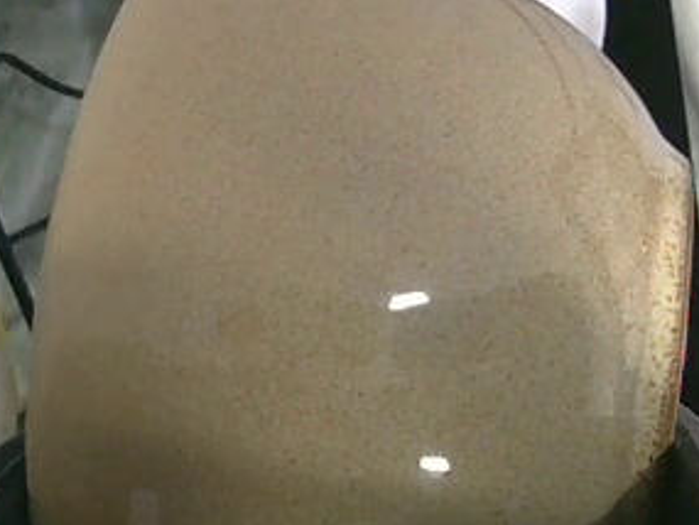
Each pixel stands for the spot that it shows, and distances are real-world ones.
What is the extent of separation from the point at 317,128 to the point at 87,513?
0.141 ft

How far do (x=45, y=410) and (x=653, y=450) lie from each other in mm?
63

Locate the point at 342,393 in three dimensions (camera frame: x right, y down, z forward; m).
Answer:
(0.000, 0.013, 0.101)

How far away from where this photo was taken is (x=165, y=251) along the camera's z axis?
0.101 m

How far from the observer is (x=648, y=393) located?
4.42 inches

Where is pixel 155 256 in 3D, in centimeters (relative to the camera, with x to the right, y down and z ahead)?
(-1.8, -0.1, 10.1)

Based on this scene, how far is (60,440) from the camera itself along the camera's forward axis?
0.332 feet

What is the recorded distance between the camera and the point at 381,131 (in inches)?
4.15

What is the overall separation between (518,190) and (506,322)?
0.014 m

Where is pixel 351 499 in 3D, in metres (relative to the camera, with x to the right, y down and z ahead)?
(0.000, 0.023, 0.102)

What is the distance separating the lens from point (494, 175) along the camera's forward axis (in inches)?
4.20

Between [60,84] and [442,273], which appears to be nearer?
[442,273]

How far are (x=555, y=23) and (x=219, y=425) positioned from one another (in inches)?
2.38

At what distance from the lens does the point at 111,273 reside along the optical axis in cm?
10.0

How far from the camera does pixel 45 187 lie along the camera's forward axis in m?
0.256

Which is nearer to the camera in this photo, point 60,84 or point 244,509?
point 244,509

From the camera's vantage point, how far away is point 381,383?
0.334 ft

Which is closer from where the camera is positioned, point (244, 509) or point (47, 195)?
point (244, 509)

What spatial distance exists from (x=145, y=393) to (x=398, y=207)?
0.030 m

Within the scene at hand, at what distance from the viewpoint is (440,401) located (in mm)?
103
